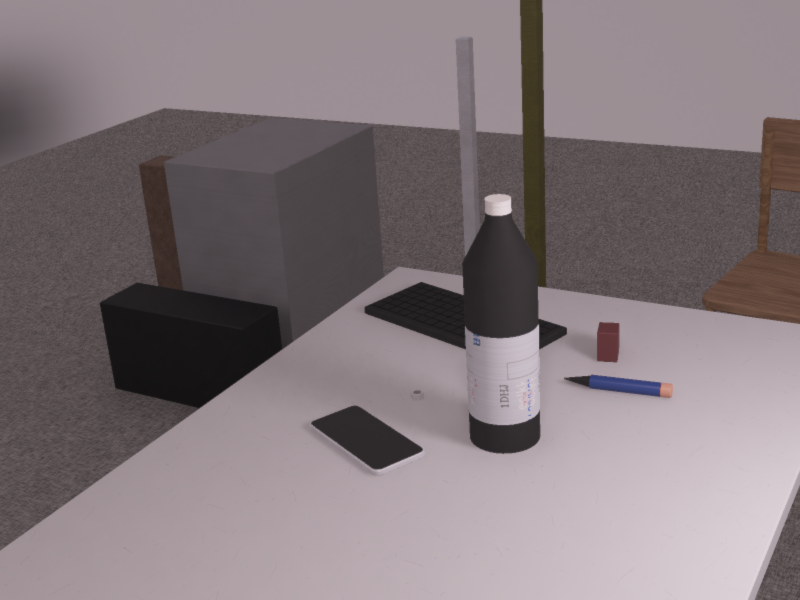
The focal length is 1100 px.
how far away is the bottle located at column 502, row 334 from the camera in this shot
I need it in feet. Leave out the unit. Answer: 4.2
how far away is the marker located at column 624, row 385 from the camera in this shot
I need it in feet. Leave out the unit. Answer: 4.8
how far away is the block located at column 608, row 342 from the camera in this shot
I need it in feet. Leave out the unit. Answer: 5.0
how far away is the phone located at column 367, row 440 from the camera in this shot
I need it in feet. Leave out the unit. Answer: 4.5
